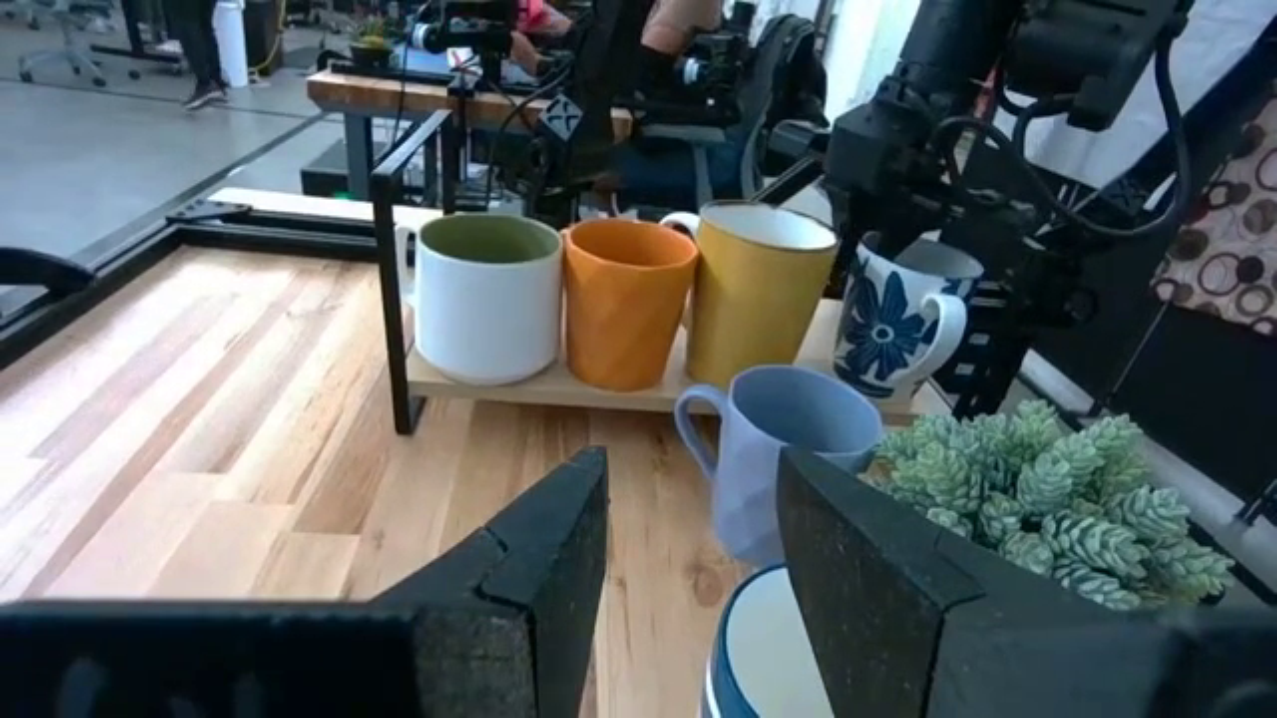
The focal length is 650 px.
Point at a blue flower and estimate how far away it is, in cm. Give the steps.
Pixel: (900, 318)
Opposite edges: (875, 375), (893, 273)
Span in the image = √((893 - 875)² + (375 - 273)²) = 104 px
True span ≈ 7.7 cm
Depth = focal length · true span / span in the image = 650 · 7.7 / 104 = 48.1 cm
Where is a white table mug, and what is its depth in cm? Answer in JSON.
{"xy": [777, 649], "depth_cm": 22.3}
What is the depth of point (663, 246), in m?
0.457
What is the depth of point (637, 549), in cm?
39.0
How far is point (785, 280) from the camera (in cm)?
40.6
